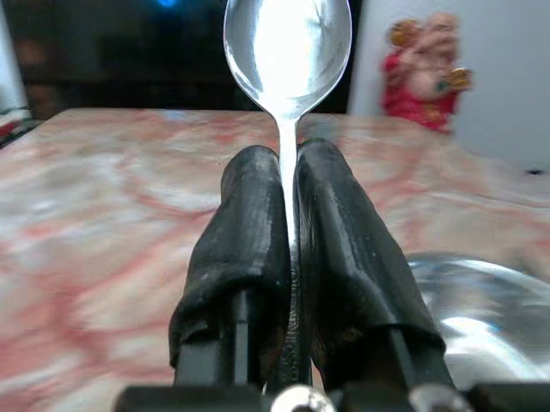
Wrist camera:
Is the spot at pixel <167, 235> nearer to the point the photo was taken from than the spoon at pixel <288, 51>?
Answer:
no
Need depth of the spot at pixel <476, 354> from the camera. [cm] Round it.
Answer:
23 centimeters
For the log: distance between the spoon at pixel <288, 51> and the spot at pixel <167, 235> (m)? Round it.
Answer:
0.29 meters
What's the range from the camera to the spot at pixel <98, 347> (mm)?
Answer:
239 millimeters
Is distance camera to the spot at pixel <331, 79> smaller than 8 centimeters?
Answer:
no
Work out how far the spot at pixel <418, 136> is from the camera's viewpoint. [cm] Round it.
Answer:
88 centimeters
